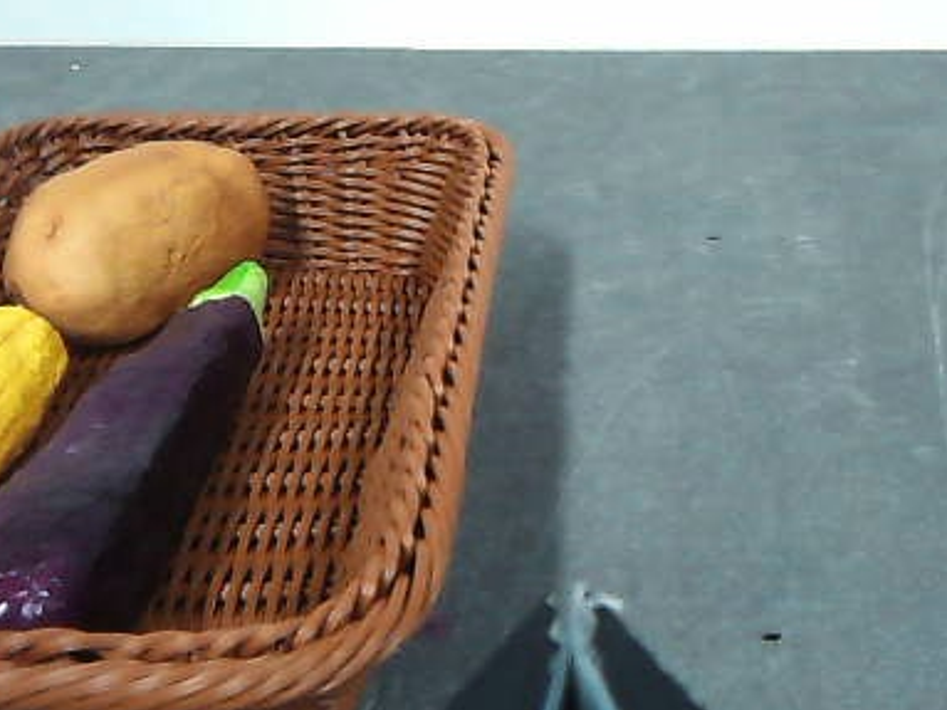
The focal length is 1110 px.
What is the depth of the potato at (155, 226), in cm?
36.7
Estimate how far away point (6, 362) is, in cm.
31.4
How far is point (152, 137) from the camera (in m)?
0.422
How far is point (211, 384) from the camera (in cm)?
31.3
